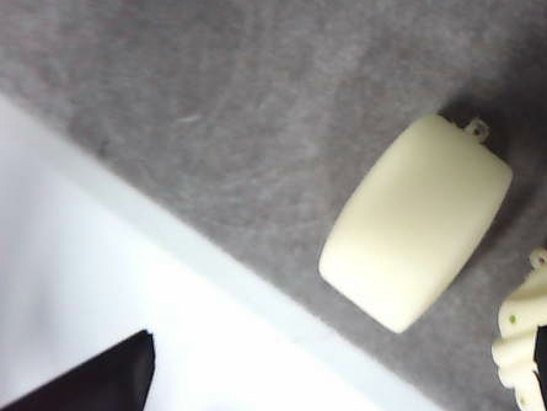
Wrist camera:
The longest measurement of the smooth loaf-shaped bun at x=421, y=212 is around 6.7 centimeters.
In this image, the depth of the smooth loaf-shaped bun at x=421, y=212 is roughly 14.9 centimeters.
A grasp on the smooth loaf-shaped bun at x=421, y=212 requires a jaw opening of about 3.7 centimeters.
